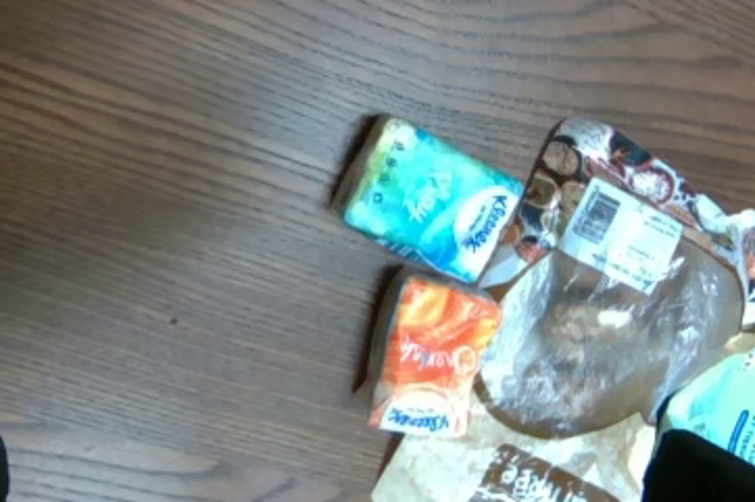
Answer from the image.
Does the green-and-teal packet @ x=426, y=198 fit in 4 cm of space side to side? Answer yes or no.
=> No.
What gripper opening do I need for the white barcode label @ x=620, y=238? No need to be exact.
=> It measures about 5 cm.
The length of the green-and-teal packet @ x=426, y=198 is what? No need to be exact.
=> Best guess, 8 cm.
